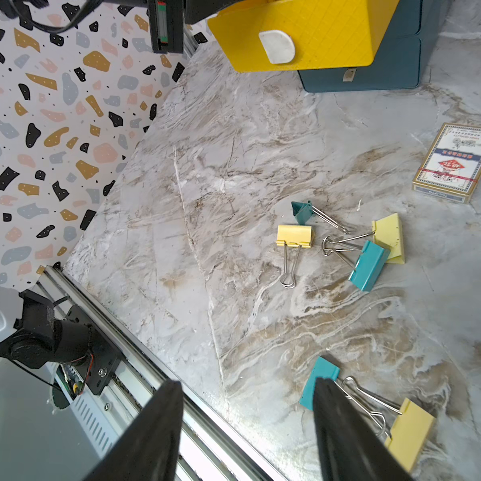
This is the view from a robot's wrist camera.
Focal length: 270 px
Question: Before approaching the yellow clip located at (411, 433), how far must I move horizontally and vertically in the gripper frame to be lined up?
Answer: 14.3 centimeters to the right, 16.2 centimeters down.

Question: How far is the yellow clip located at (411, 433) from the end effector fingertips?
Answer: 23.0 centimeters.

